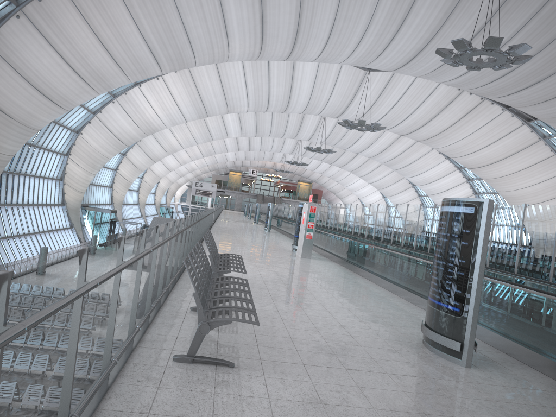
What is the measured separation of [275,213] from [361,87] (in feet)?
58.0

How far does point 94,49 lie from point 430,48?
18.8 metres

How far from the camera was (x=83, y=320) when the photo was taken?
2917 millimetres

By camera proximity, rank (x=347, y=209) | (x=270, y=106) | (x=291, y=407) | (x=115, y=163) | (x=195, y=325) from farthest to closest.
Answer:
(x=115, y=163)
(x=270, y=106)
(x=347, y=209)
(x=195, y=325)
(x=291, y=407)

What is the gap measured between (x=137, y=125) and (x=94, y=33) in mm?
20297

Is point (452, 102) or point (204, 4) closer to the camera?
point (204, 4)

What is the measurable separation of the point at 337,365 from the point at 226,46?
1026 inches

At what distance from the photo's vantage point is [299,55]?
30610 mm

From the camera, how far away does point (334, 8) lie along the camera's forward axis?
25230 millimetres

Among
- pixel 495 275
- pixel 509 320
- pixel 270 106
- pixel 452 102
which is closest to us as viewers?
pixel 509 320

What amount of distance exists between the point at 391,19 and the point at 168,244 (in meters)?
23.1

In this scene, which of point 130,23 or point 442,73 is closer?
point 130,23

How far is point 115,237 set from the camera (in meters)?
49.6

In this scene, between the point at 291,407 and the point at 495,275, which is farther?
the point at 495,275

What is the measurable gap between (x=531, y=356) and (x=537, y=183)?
155 ft

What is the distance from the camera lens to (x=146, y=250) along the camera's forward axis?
4400mm

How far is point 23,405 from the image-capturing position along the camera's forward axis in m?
2.11

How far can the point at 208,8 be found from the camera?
2452cm

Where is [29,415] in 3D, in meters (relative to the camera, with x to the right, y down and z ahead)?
(-1.14, 0.95, 2.20)

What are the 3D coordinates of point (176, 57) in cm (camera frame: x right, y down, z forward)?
(-591, -879, 2809)

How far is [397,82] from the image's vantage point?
41685mm

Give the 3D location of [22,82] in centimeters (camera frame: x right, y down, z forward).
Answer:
(-1315, -647, 2479)

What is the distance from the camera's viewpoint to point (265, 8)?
24998 millimetres
